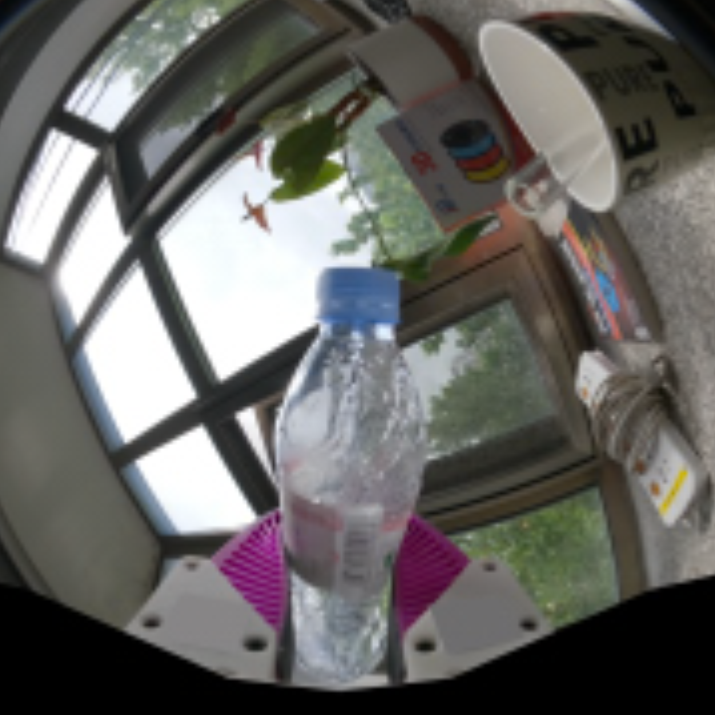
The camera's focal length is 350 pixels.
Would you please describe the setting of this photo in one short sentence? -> It is an indoor spot beside windows with trees outside.
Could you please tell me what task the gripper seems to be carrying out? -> Holding a plastic bottle
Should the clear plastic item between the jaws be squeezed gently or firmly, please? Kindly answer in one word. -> Gently
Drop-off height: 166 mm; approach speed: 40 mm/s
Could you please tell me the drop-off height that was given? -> 166 mm
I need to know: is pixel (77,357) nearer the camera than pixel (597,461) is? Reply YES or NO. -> NO
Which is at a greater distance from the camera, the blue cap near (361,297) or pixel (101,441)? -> Pixel (101,441)
